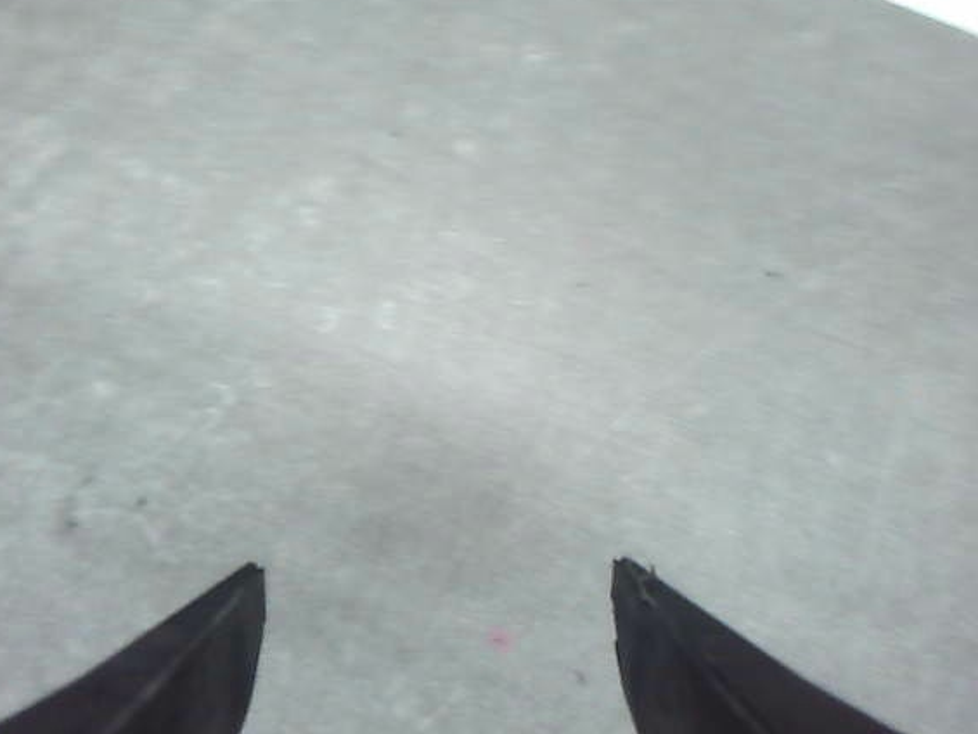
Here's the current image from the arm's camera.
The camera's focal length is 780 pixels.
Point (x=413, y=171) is 0 millimetres above the table.
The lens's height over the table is 328 millimetres.
